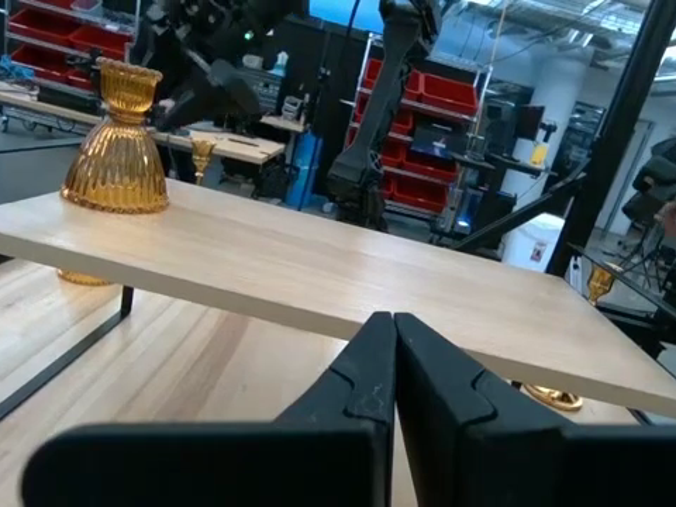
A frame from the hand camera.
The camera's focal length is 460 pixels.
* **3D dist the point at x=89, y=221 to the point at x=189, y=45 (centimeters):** 29
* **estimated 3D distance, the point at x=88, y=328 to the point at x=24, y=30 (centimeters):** 499
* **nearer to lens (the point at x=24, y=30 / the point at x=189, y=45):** point at x=189, y=45
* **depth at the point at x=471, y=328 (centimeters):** 26
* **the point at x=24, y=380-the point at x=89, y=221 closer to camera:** point at x=89, y=221
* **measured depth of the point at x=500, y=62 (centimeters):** 381
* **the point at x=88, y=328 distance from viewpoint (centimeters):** 42
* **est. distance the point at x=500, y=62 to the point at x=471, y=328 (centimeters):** 414
